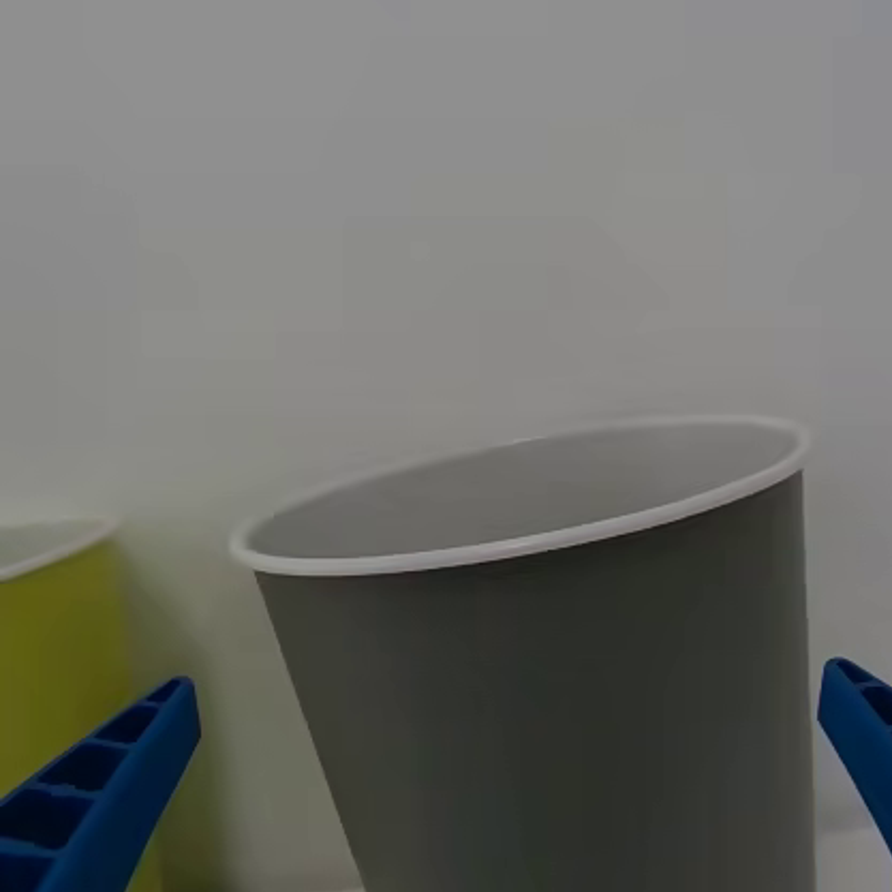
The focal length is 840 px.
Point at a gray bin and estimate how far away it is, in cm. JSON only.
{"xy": [557, 747], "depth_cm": 23.4}
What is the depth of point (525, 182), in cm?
39.7
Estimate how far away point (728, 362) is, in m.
0.404
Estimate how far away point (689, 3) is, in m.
0.381
